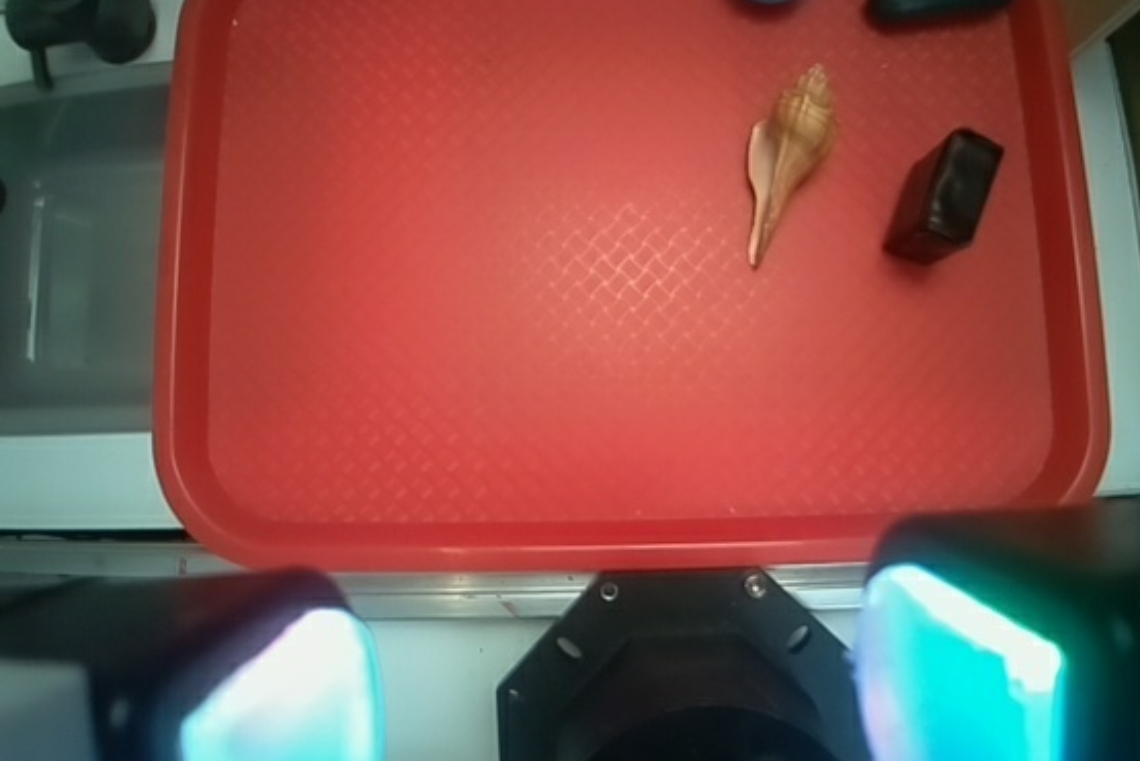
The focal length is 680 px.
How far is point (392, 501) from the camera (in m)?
0.287
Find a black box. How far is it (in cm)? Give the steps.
Pixel: (944, 195)
Edge pixels: (919, 263), (969, 129)
Span in pixels = √((969 − 919)² + (263 − 129)²) = 143 px
Real span ≈ 5.7 cm
Distance = focal length × real span / span in pixels = 680 × 5.7 / 143 = 27.1 cm
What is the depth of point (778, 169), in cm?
28.3
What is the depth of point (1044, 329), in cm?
30.0
